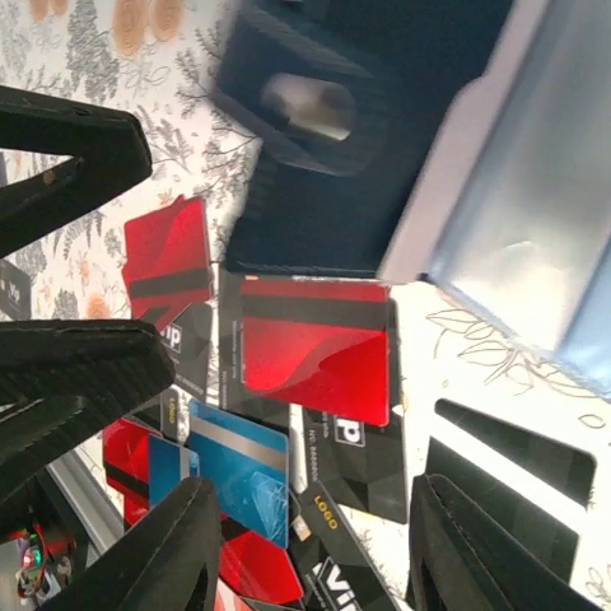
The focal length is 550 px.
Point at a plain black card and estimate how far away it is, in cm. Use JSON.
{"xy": [560, 465], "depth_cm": 16.2}
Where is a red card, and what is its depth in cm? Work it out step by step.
Position in the image: (167, 266)
Edge pixels: (160, 208), (171, 321)
Span in pixels = √((171 − 160)² + (321 − 208)²) = 114 px
Real span ≈ 6.4 cm
Depth = focal length × real span / span in pixels = 550 × 6.4 / 114 = 30.9 cm
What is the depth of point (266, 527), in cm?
25.7
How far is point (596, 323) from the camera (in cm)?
15.1
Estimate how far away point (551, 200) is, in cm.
15.7
